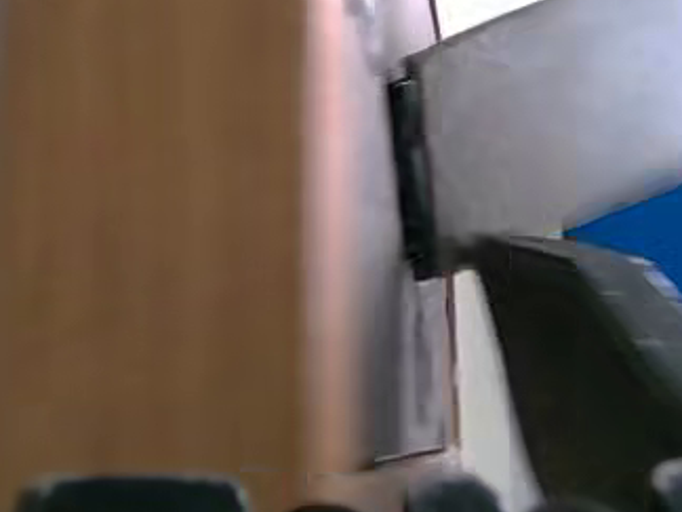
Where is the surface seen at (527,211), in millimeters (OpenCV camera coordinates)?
(26, -6, 120)

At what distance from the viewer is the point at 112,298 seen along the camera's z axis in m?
0.070

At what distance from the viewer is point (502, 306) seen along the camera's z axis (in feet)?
0.366

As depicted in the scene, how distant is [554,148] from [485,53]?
1.7 centimetres

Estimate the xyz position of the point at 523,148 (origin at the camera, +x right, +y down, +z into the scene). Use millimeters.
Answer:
(25, -15, 121)

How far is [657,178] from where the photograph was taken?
12.2 centimetres

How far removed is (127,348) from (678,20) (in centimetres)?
9.4

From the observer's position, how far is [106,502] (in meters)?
0.059

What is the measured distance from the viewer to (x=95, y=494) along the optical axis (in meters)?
0.059

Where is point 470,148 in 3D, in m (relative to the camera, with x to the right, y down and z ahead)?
(0.018, -0.015, 0.120)

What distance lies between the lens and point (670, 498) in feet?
0.215

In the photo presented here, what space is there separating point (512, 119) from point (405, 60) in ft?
0.059

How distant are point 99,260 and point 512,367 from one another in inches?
2.19

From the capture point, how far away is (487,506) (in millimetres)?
64

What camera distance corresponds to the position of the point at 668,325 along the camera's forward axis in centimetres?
7.8

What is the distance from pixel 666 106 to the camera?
4.84 inches
